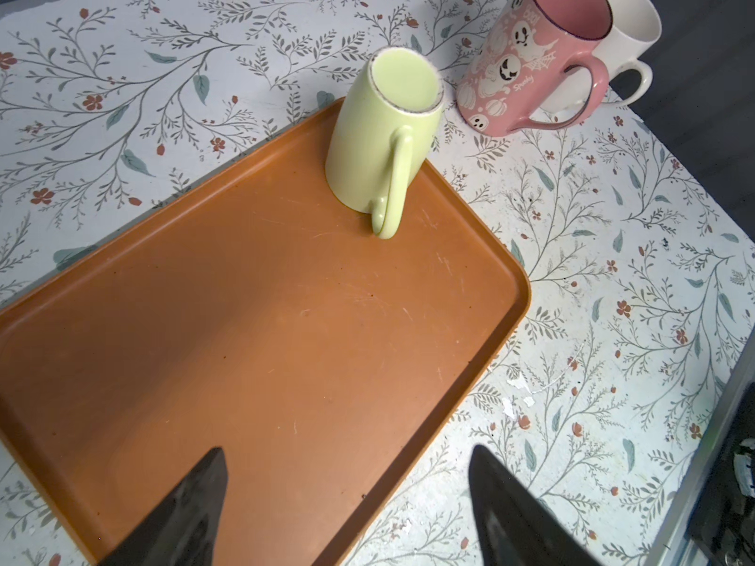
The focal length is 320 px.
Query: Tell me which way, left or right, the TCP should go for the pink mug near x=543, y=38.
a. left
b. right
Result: b
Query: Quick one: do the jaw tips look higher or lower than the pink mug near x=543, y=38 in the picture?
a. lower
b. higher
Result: a
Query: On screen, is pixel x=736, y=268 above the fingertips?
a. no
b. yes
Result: b
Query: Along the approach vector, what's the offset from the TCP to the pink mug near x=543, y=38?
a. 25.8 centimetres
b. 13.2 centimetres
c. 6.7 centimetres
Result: a
